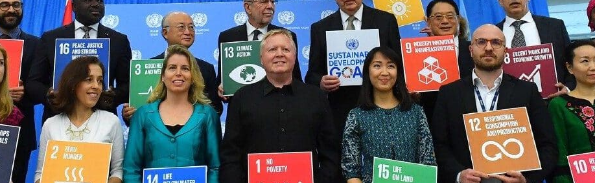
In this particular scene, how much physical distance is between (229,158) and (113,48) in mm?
1481

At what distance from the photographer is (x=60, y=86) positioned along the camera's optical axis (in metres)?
3.07

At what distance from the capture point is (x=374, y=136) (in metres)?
2.91

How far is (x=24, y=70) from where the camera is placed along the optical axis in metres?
3.86

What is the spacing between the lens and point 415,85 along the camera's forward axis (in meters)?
3.25

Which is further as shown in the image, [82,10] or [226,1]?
[226,1]

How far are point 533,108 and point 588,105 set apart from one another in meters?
0.40

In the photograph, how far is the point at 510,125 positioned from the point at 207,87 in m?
2.01

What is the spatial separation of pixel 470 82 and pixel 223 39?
181cm

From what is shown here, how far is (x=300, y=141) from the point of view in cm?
291

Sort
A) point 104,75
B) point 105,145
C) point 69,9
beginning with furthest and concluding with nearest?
point 69,9 > point 104,75 > point 105,145

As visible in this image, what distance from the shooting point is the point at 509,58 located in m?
3.42

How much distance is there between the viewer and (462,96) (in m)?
3.02

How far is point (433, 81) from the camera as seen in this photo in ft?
10.8

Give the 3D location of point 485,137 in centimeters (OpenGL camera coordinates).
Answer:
(88, -22, -275)

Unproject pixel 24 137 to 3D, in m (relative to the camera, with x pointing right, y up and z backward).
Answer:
(-1.56, -0.26, -3.32)

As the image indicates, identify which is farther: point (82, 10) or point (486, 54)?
point (82, 10)

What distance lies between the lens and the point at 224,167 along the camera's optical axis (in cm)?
288

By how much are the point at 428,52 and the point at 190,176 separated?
1.55 m

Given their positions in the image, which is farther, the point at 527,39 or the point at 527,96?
the point at 527,39

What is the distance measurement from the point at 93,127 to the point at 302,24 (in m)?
4.83

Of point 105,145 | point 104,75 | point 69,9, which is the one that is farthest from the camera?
point 69,9

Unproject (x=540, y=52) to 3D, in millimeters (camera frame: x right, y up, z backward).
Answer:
(1401, 224, -3371)
